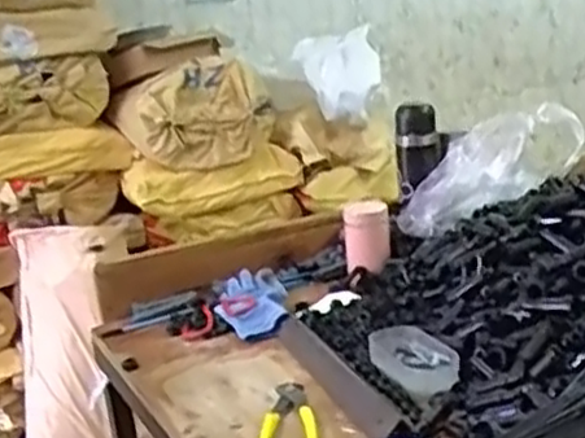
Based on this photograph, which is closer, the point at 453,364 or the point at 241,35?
the point at 453,364

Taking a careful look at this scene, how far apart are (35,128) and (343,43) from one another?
0.824m

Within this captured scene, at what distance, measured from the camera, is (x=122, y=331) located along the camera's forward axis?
1.162m

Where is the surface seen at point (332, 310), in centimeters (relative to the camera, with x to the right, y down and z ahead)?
(5.2, 11.9, 113.2)

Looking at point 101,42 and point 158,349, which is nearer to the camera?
point 158,349

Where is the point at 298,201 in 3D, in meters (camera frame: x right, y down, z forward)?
(0.017, -0.046, 2.297)

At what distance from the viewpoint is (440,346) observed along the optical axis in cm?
94.0

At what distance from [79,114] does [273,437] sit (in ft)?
5.474

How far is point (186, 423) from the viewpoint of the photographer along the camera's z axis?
912 millimetres

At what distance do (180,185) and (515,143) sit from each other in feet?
3.906

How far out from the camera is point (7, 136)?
2153 millimetres

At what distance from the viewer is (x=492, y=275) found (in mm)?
1011

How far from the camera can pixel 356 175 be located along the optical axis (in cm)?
235.5

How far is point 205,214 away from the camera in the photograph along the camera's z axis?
7.234 feet

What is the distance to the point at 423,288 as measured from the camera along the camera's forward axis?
1104 millimetres

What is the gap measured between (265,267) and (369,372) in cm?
29.8

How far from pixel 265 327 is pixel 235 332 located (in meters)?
0.040

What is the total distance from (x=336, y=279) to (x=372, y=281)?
0.196ft

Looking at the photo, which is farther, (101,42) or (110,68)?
(101,42)

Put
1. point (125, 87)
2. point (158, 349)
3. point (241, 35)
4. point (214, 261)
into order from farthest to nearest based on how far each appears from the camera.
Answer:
point (241, 35)
point (125, 87)
point (214, 261)
point (158, 349)

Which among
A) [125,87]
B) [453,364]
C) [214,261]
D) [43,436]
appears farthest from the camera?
[125,87]

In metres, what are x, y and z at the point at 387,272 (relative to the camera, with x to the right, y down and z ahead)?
(0.129, 0.073, 1.186)

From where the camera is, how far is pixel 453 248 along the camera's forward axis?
3.624 ft
